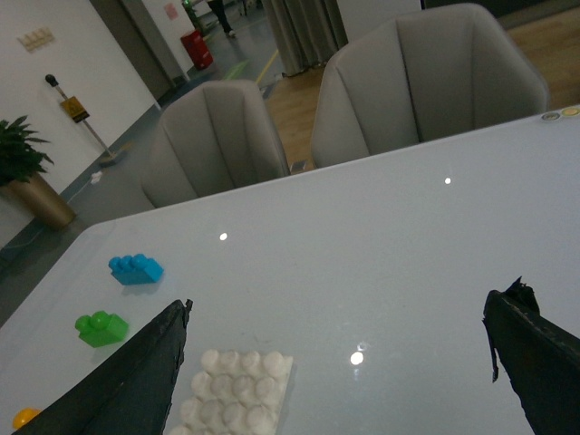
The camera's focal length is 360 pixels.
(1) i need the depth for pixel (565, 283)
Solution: 0.402 metres.
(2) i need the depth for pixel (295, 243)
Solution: 0.631 metres.
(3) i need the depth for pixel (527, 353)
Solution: 0.083 metres.
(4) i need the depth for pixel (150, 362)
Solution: 0.079 metres.
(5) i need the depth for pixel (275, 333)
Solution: 0.499 metres.
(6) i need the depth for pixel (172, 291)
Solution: 0.656 metres.
